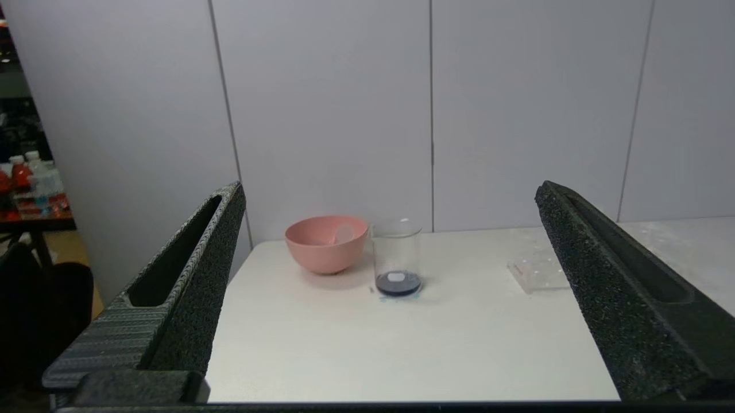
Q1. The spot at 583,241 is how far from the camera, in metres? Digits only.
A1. 0.095

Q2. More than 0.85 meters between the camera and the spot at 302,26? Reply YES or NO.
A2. NO

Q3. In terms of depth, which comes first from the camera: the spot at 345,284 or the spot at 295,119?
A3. spot at 345,284

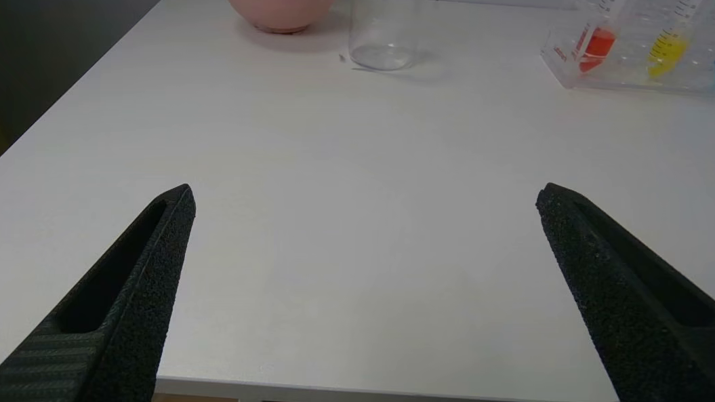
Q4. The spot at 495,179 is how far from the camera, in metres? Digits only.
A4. 0.347

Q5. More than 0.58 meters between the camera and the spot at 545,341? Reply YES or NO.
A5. NO

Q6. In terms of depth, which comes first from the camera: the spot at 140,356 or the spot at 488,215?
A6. spot at 140,356

